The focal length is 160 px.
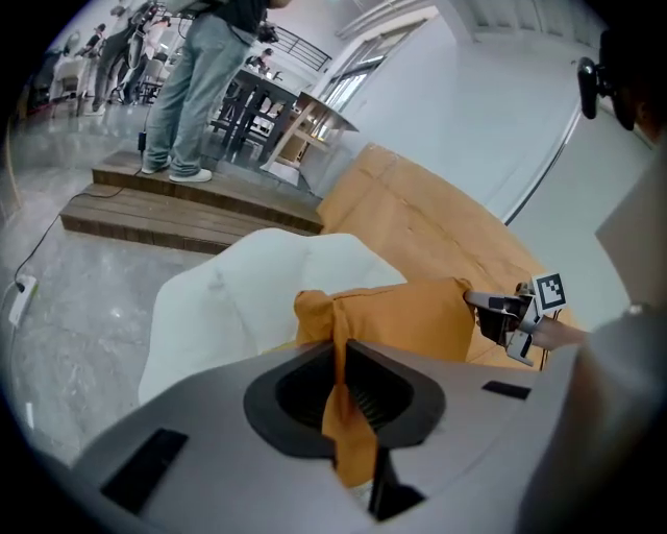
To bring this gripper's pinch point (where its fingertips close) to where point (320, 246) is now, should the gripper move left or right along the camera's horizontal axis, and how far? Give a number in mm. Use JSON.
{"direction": "left", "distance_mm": 55}

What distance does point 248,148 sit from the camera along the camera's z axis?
1.410 metres

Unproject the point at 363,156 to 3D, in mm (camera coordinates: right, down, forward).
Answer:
(229, -899, 1172)

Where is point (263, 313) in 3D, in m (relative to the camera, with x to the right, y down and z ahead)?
(-0.183, 0.125, 0.367)

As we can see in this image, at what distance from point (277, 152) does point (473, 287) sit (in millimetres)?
1632

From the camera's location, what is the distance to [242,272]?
1.130 ft

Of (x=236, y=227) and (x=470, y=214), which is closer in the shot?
(x=470, y=214)

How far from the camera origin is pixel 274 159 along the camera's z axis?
116.5 cm

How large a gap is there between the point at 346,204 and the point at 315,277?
92.7cm

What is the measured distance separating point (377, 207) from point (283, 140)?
951 mm

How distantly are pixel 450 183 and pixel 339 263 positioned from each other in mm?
824

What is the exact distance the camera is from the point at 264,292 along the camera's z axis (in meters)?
0.372

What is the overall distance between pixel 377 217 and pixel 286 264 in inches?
31.35

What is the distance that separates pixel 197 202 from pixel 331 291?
1.003 metres

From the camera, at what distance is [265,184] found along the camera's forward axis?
1.173 metres

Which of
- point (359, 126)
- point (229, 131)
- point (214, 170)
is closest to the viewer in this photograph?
point (214, 170)

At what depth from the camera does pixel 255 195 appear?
1.019 m

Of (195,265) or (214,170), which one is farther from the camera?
(214,170)

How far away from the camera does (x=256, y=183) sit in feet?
3.721

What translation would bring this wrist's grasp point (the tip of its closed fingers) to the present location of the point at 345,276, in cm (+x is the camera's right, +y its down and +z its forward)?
(2.3, -1.1, 39.1)

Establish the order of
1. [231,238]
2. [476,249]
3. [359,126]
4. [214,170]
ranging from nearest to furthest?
[476,249] → [231,238] → [214,170] → [359,126]

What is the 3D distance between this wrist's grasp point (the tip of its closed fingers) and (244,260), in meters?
0.338

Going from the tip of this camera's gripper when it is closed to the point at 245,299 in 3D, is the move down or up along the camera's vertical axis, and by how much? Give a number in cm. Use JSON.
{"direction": "down", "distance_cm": 3.4}

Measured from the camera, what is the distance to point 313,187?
147.2 centimetres

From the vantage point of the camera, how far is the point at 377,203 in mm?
1029

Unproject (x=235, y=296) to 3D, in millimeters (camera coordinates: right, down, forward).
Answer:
(-237, 78, 331)
